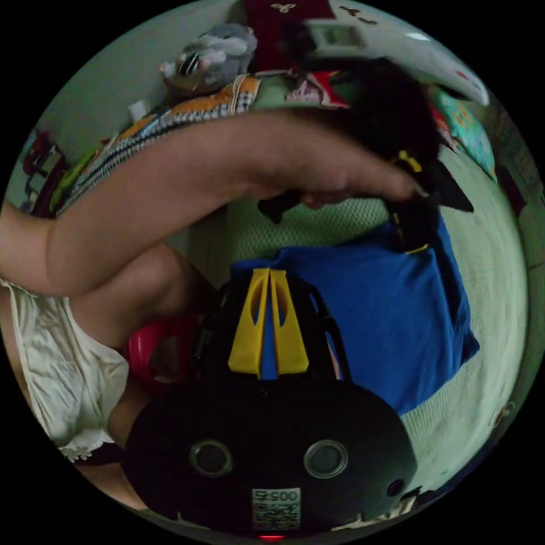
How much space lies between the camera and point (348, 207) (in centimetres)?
18.8

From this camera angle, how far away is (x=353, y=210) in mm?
188
